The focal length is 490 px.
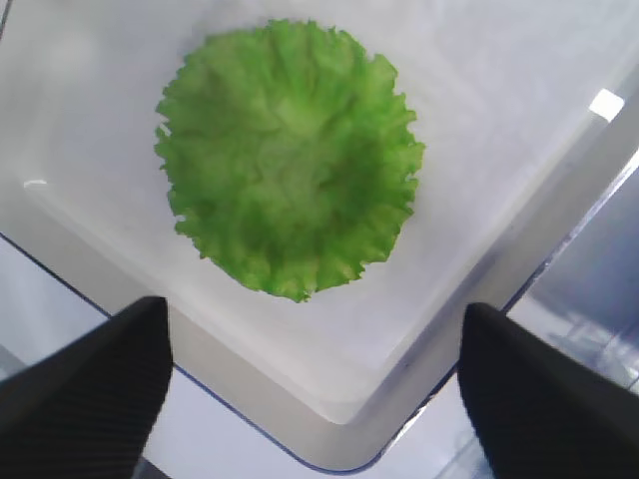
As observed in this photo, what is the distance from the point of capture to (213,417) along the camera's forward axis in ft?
0.916

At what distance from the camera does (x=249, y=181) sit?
0.213m

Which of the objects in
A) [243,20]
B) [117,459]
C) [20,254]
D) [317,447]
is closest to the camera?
[117,459]

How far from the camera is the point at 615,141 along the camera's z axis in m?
0.186

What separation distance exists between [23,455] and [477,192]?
180 mm

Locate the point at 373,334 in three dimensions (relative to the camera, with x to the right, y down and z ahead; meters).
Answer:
(0.025, 0.053, 0.235)

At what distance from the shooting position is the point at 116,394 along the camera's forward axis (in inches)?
3.63

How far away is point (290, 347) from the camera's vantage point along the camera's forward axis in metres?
0.251

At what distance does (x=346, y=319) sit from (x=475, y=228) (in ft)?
0.248

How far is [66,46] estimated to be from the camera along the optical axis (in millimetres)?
240

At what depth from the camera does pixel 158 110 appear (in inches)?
8.34

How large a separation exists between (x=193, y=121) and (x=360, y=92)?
75 mm

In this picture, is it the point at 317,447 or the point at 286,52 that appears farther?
the point at 317,447

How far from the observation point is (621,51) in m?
0.177

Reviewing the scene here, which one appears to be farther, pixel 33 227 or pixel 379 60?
pixel 33 227

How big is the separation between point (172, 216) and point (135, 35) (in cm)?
8.7

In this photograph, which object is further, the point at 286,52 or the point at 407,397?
the point at 407,397

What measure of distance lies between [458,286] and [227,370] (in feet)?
0.410

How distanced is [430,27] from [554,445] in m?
0.161

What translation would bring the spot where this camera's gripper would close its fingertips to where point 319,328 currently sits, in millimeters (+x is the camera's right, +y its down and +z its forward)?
(-1, 27, 121)

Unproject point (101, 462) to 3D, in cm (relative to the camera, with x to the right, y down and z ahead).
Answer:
(-3.9, 4.2, 8.7)

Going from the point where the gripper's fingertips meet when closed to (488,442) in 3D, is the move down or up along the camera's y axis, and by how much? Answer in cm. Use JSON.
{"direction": "down", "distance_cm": 2.1}

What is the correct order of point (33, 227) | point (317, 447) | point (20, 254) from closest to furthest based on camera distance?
point (317, 447) → point (33, 227) → point (20, 254)

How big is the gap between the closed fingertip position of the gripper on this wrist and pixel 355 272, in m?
0.084

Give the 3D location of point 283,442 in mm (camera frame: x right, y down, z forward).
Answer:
(-19, 106, 238)

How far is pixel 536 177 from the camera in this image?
7.71 inches

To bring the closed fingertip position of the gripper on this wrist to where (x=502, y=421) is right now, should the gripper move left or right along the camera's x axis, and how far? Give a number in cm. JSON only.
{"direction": "right", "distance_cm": 3.6}
